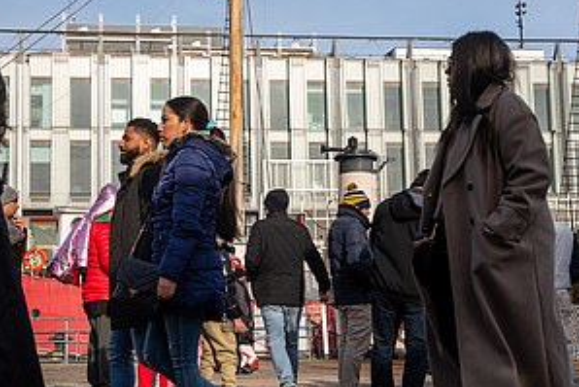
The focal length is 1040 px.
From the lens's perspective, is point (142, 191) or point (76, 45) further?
point (76, 45)

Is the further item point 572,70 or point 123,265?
point 572,70

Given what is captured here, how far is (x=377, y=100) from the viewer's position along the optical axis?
49.7 m

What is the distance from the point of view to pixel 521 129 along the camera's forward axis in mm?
4565

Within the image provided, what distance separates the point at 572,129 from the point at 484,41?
155ft

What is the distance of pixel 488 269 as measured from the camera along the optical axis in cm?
447

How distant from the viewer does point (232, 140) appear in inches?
1056

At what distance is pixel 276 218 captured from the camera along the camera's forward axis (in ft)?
33.4

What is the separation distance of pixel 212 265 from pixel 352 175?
2206 centimetres

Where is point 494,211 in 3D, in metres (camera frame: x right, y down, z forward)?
(0.87, 0.07, 4.49)

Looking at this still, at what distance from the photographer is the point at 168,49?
48587mm

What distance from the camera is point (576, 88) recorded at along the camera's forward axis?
166 feet

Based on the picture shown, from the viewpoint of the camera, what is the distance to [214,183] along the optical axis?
5.21 meters

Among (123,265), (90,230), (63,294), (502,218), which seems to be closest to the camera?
(502,218)

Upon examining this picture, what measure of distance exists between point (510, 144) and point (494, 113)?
0.17 meters

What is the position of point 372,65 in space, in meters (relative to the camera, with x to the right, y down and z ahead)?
(3.95, -6.15, 50.01)

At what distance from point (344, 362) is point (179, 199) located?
452 cm

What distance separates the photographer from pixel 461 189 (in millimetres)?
4685

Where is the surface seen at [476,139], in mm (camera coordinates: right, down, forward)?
(836, -243, 4681)

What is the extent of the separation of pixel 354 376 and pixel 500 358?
15.9ft

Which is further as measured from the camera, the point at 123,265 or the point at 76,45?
the point at 76,45

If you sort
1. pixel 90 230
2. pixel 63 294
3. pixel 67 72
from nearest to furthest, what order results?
pixel 90 230
pixel 63 294
pixel 67 72

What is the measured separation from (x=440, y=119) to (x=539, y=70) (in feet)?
17.6
